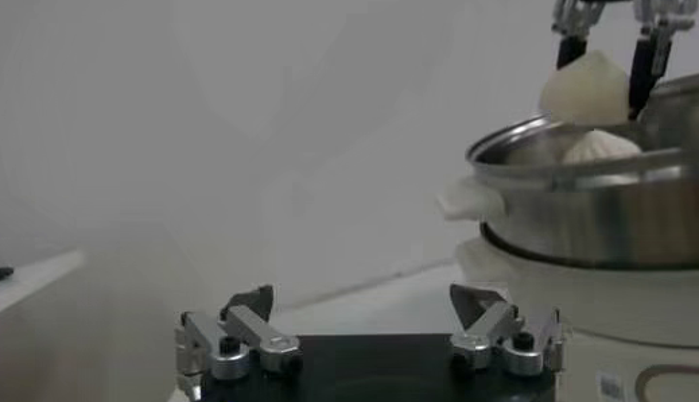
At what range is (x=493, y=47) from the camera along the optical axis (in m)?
0.679

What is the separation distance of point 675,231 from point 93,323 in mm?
820

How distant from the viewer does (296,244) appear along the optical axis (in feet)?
2.432

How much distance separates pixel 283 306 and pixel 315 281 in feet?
0.239

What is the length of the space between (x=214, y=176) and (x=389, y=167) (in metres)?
0.280

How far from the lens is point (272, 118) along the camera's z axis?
68.3cm

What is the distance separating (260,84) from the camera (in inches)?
26.30

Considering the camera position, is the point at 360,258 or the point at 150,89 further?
the point at 360,258

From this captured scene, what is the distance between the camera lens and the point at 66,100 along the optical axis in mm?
650

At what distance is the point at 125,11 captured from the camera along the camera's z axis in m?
0.627

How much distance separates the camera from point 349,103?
0.686 m

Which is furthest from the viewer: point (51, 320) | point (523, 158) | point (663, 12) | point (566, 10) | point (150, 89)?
point (51, 320)

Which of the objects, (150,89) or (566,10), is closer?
(566,10)

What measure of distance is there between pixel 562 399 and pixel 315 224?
0.448 metres

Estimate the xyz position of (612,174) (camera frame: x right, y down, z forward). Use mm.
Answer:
(155, -16, 265)

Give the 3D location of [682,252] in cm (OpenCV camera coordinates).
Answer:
(19.2, 3.0, 25.9)

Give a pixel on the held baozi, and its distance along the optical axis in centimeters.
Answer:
(586,85), 36.0 centimeters

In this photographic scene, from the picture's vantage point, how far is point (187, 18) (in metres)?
0.636
